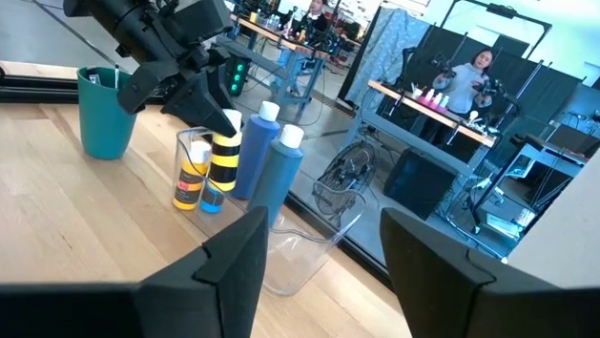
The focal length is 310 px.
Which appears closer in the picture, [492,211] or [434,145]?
[434,145]

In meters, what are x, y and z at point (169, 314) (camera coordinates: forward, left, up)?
(0.041, 0.017, -0.019)

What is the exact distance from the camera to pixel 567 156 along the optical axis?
8.580ft

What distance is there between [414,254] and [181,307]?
0.200 ft

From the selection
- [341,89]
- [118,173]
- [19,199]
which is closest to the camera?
[19,199]

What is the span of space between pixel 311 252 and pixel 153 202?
0.242 m

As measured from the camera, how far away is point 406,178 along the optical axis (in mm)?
2780

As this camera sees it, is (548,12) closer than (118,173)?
No

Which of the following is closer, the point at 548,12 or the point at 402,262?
the point at 402,262

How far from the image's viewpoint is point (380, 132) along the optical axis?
3440mm

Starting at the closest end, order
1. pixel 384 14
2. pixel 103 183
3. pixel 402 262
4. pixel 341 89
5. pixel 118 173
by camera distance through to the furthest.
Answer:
1. pixel 402 262
2. pixel 103 183
3. pixel 118 173
4. pixel 384 14
5. pixel 341 89

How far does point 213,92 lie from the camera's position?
0.368m

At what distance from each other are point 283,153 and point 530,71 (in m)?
4.059

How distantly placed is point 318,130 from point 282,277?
3.414m

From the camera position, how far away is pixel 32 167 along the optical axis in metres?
0.408

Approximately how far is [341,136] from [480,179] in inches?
63.04

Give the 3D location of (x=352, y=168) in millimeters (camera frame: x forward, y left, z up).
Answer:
(2042, -345, 4)

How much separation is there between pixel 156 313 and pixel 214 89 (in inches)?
14.11

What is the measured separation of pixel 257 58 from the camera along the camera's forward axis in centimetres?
353.6

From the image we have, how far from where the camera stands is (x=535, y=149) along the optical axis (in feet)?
8.729

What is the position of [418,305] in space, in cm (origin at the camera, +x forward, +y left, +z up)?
(8.1, -3.1, -3.6)

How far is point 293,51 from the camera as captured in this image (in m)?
3.389

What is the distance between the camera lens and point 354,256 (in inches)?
19.49
